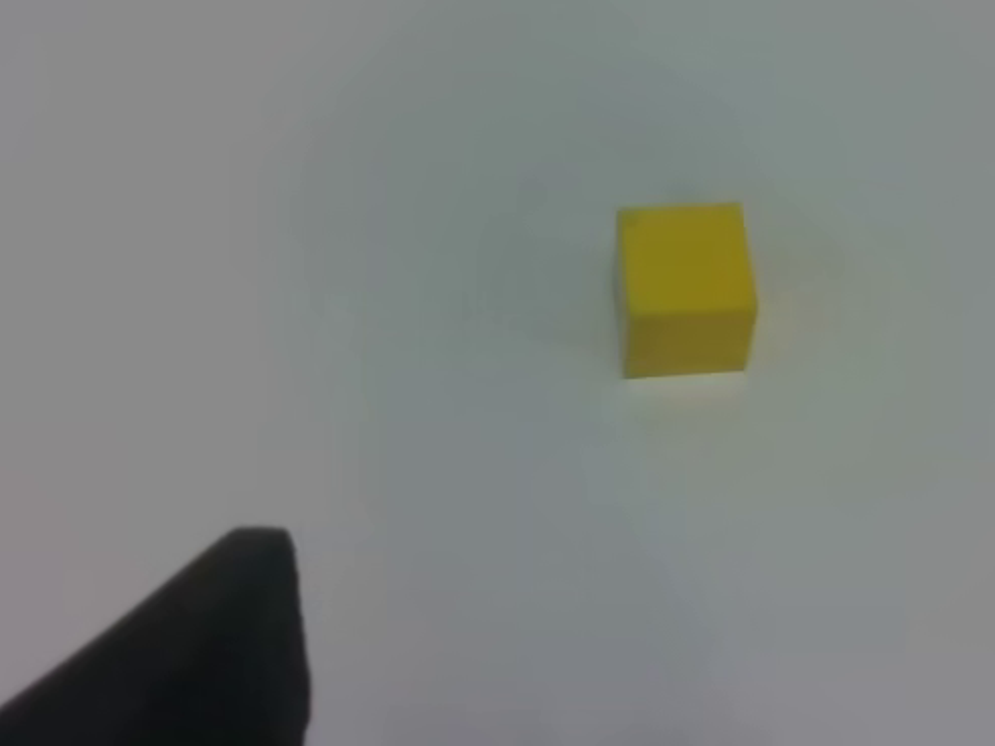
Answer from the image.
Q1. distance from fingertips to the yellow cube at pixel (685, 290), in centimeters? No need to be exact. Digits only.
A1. 24

